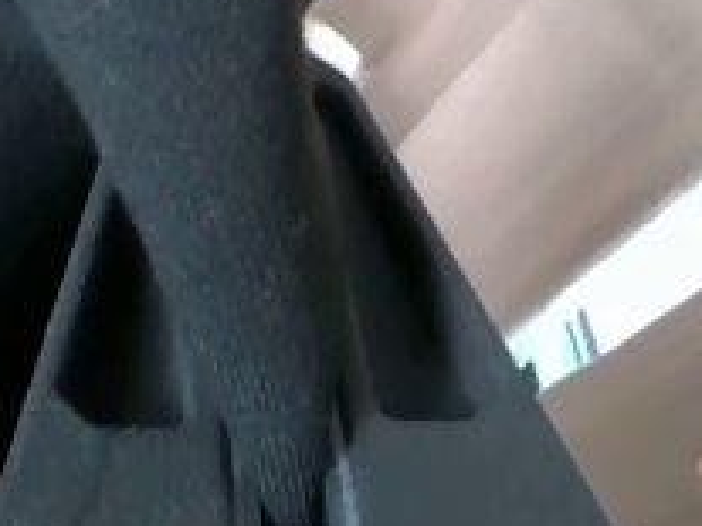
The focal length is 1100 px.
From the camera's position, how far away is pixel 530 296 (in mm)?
1181

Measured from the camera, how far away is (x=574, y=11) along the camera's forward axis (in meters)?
1.077

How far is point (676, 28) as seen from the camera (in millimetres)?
974

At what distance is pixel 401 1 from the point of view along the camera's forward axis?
1.422 m

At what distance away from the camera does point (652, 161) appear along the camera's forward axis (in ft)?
3.285

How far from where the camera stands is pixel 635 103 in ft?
3.395

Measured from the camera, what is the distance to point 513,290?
3.998ft
